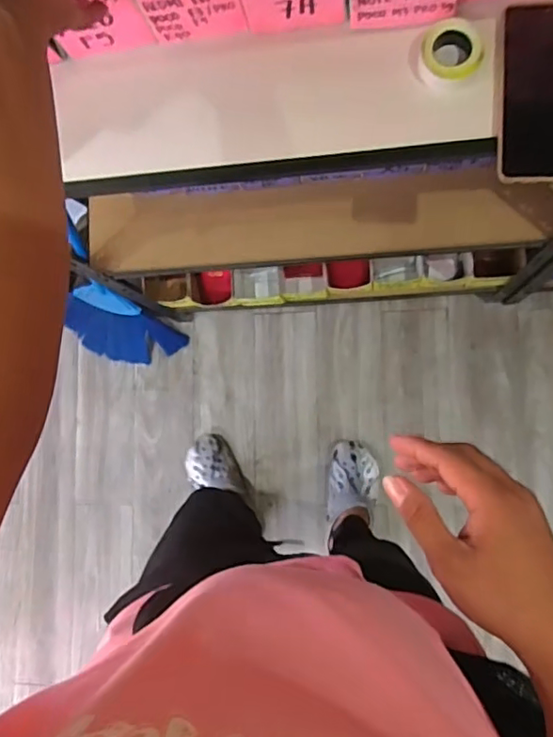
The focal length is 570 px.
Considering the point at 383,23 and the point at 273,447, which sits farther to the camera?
the point at 273,447

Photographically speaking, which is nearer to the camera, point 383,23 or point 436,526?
point 436,526

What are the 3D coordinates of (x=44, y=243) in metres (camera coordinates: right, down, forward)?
(-0.117, -0.063, 0.289)

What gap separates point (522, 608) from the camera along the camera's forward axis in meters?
0.328

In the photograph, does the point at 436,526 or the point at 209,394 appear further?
the point at 209,394

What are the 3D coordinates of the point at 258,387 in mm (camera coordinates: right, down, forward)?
(-43, 46, 1358)

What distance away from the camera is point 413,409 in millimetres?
1303

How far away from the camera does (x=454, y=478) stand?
37.3cm

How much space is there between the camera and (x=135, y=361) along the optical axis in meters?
1.423

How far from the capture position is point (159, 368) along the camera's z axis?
4.616ft

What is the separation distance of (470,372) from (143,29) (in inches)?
38.39

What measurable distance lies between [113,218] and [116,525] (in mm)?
820

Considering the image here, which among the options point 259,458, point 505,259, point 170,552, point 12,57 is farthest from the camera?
point 259,458

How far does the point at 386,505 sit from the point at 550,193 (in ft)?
2.418

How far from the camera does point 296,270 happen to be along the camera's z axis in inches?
46.41

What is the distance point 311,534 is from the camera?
4.224ft

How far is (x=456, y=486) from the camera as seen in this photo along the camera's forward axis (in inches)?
14.62

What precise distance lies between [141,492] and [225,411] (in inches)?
11.34

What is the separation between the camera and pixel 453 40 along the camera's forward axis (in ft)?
1.708

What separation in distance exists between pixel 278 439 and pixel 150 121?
35.09 inches

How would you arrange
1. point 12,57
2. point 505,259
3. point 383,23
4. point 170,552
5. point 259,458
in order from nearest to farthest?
point 12,57, point 383,23, point 170,552, point 505,259, point 259,458

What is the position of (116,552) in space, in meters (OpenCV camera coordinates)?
(-0.399, 0.457, 1.424)

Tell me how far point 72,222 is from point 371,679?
1.011 m
